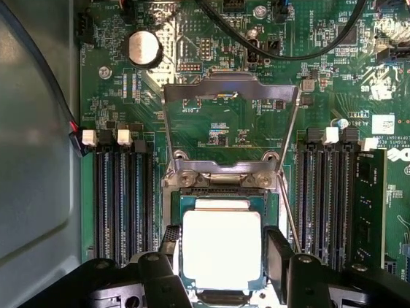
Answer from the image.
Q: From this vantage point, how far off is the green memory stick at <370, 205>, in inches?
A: Approximately 6.0 inches.
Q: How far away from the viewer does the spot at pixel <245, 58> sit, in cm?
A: Approximately 17.2 centimeters.
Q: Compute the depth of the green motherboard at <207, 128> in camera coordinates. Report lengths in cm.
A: Approximately 17.5 centimeters.
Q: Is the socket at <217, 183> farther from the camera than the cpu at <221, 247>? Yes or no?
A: Yes.
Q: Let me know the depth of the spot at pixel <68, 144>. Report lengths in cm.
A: Approximately 16.7 centimeters.
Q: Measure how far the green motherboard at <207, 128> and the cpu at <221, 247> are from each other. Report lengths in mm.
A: Approximately 70 millimeters.
